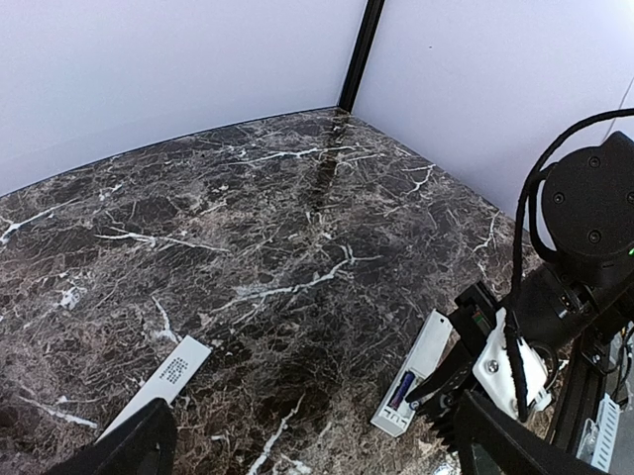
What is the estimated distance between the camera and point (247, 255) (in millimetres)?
394

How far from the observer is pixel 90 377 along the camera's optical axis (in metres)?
0.24

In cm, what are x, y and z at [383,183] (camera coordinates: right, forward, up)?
(13.2, 58.5, 9.7)

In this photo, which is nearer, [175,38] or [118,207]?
[118,207]

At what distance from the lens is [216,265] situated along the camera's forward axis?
0.37m

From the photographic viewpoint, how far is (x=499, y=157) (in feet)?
2.13

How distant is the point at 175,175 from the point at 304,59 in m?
0.42

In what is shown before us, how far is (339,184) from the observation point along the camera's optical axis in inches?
21.53

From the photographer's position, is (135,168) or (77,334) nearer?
(77,334)

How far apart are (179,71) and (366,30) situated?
49.5cm

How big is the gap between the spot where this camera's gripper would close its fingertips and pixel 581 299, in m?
0.19

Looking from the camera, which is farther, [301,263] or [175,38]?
[175,38]

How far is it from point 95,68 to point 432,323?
0.58m

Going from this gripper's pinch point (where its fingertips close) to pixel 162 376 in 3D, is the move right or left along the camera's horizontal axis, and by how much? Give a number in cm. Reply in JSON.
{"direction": "left", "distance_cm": 12.9}

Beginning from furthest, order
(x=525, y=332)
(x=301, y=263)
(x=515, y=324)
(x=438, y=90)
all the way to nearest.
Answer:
(x=438, y=90) > (x=301, y=263) > (x=525, y=332) > (x=515, y=324)

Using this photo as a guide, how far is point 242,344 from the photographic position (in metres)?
0.31

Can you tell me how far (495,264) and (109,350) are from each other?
53.5 centimetres

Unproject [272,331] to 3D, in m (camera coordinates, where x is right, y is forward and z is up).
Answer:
(-0.035, 0.327, -0.091)

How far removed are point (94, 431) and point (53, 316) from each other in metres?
0.13

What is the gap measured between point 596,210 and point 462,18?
2.269 feet

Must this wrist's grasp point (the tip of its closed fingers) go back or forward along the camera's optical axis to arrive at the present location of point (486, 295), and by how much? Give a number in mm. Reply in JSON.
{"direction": "forward", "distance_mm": 118}

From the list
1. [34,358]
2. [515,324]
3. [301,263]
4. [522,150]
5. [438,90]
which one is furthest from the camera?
[438,90]

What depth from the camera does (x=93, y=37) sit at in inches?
14.40

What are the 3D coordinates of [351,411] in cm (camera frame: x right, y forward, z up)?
(3.9, 28.1, -15.6)

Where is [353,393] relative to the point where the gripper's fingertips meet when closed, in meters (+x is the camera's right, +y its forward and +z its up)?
(0.039, 0.202, -0.090)

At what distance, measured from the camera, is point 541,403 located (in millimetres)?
133

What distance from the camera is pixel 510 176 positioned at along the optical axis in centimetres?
64.6
